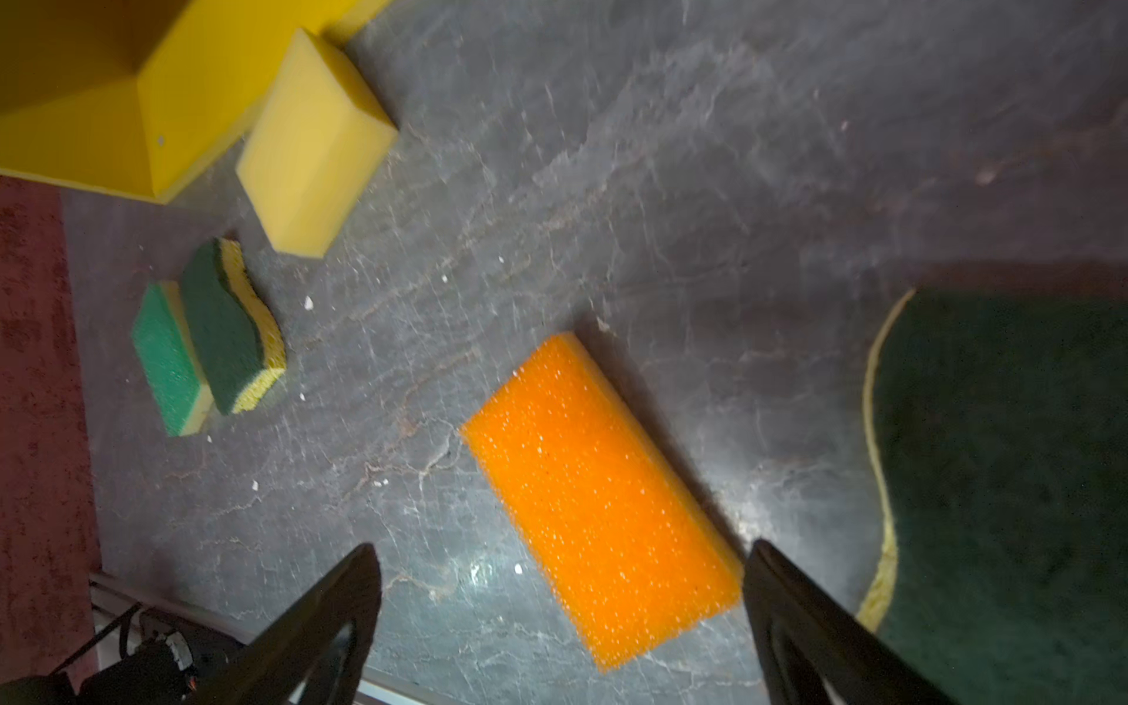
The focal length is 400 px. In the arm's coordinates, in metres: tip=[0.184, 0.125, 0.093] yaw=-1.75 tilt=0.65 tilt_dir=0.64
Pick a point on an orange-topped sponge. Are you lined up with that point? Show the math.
Orange-topped sponge: at (632, 554)
Spot straight below the gripper: (639, 485)
Offset right in the image: about -0.003 m
Offset up in the image: about -0.025 m
Image right, in the arm's axes = (cos(yaw), sin(yaw)) = (cos(-1.75), sin(-1.75)) = (-0.178, -0.984)
Image up, in the arm's axes = (-sin(yaw), cos(yaw)) = (0.984, -0.178)
Move = offset right * image right + offset up * image up = -0.003 * (-0.178, -0.984) + (-0.025) * (0.984, -0.178) = (-0.024, 0.007) m
Target = tip + move = (0.184, 0.125) + (-0.024, 0.007) = (0.160, 0.132) m
Distance to move = sqrt((-0.024)^2 + 0.007^2) = 0.025 m
Lined up (within 0.02 m)? 0.025 >= 0.02, so no
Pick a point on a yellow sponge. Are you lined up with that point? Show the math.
Yellow sponge: at (323, 136)
Spot straight below the gripper: (639, 485)
Offset right in the image: about -0.172 m
Offset up in the image: about 0.151 m
Image right, in the arm's axes = (cos(yaw), sin(yaw)) = (cos(-1.75), sin(-1.75)) = (-0.178, -0.984)
Image up, in the arm's axes = (-sin(yaw), cos(yaw)) = (0.984, -0.178)
Move = offset right * image right + offset up * image up = -0.172 * (-0.178, -0.984) + 0.151 * (0.984, -0.178) = (0.179, 0.142) m
Target = tip + move = (0.184, 0.125) + (0.179, 0.142) = (0.363, 0.267) m
Distance to move = sqrt(0.179^2 + 0.142^2) = 0.228 m
Lined up (within 0.02 m)? 0.228 >= 0.02, so no
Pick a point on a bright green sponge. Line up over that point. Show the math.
Bright green sponge: at (162, 341)
Spot straight below the gripper: (639, 485)
Offset right in the image: about -0.421 m
Offset up in the image: about 0.043 m
Image right, in the arm's axes = (cos(yaw), sin(yaw)) = (cos(-1.75), sin(-1.75)) = (-0.178, -0.984)
Image up, in the arm's axes = (-sin(yaw), cos(yaw)) = (0.984, -0.178)
Move = offset right * image right + offset up * image up = -0.421 * (-0.178, -0.984) + 0.043 * (0.984, -0.178) = (0.117, 0.407) m
Target = tip + move = (0.184, 0.125) + (0.117, 0.407) = (0.301, 0.532) m
Distance to move = sqrt(0.117^2 + 0.407^2) = 0.423 m
Lined up to begin with (within 0.02 m)? 0.423 >= 0.02, so no
